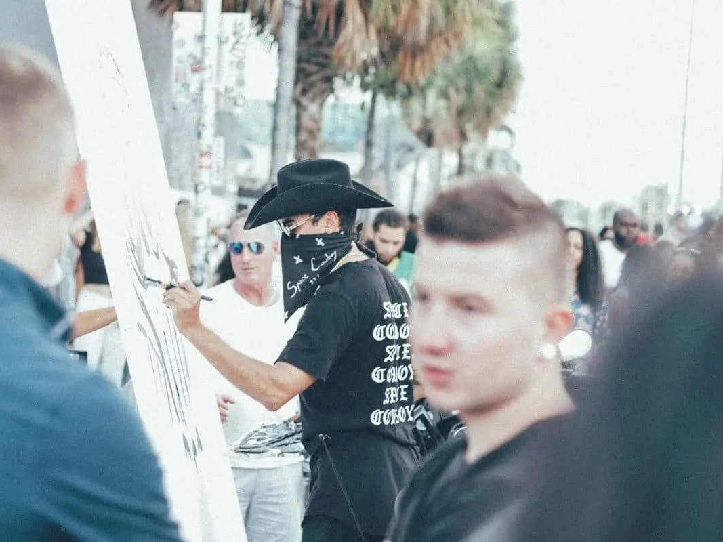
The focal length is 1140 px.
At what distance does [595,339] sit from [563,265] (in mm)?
452

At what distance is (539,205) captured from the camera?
1.69m

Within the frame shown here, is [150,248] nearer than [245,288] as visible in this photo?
Yes

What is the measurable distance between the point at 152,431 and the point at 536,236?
1.15 metres

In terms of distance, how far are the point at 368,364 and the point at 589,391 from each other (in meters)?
2.60

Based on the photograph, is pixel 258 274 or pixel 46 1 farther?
pixel 258 274

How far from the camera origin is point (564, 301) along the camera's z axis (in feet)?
5.45

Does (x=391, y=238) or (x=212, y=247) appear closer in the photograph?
(x=391, y=238)

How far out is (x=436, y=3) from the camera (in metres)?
16.4

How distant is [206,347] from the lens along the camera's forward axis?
3.30 metres

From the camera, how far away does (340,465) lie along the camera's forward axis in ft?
11.6

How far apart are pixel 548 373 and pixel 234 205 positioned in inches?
645

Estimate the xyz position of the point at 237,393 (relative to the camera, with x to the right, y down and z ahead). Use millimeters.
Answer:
(-540, 535, 4963)

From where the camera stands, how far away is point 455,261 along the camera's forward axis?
1.65 meters

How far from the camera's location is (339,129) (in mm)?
55272

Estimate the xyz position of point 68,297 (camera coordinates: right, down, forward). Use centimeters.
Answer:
(-264, 24, 1024)

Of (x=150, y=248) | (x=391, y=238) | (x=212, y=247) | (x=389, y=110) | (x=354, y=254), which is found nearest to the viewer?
(x=150, y=248)

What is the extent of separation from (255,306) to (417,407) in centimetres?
87

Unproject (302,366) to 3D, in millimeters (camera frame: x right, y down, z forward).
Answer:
(-175, 283, 3397)

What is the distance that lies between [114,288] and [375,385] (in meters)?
1.41

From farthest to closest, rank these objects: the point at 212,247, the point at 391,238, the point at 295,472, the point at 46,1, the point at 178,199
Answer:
the point at 212,247 → the point at 178,199 → the point at 391,238 → the point at 295,472 → the point at 46,1

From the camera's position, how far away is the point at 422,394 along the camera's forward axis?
5328 mm

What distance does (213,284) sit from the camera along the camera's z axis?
7184 mm
